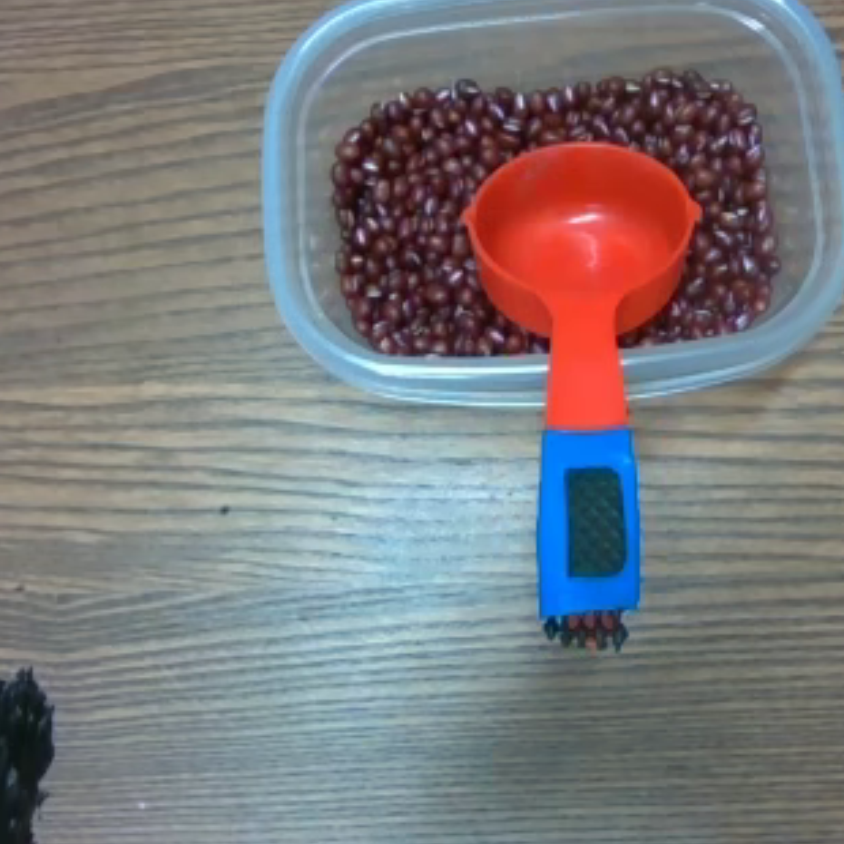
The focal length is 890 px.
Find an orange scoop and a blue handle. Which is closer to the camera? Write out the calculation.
Orange scoop: at (581, 216), depth ~ 28.4 cm
Blue handle: at (586, 532), depth ~ 19.9 cm
Comparison: 19.9 < 28.4
Closer to the camera: blue handle
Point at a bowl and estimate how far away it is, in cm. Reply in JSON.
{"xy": [556, 25], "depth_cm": 25.5}
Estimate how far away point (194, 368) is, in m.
0.31
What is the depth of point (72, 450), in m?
0.31
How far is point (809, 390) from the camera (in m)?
0.30
